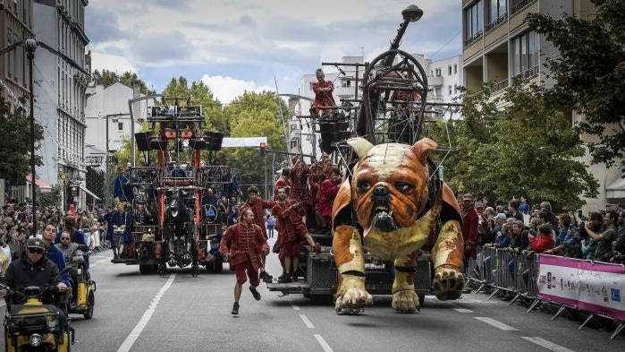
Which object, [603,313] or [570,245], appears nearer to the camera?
[603,313]

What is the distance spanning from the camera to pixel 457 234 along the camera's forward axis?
14.2 m

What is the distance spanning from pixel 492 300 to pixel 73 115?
187 feet

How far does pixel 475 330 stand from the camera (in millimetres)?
15094

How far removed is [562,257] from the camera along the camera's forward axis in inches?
669

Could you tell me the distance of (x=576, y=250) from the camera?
1814 centimetres

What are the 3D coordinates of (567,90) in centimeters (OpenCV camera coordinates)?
(466, -157, 1830)

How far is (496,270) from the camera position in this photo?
21.4 meters

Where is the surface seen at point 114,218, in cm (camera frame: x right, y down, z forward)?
(-588, 125, 2978)

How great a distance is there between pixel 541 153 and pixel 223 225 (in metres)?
9.90

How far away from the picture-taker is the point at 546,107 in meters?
19.1

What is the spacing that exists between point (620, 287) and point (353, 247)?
3913 millimetres

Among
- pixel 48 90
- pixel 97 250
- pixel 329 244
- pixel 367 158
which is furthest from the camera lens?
pixel 48 90

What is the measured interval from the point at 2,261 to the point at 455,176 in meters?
21.9

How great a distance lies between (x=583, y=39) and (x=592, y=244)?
3.60 metres

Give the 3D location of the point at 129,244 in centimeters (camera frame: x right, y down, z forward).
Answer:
(-493, 183, 2691)

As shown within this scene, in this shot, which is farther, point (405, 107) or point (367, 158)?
point (405, 107)

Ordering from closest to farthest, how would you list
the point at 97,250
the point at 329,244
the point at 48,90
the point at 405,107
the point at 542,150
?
the point at 405,107 < the point at 329,244 < the point at 542,150 < the point at 97,250 < the point at 48,90

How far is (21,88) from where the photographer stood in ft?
180

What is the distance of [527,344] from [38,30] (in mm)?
56671

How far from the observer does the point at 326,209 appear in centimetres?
1977

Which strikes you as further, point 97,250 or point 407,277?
point 97,250

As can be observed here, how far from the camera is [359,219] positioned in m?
13.4
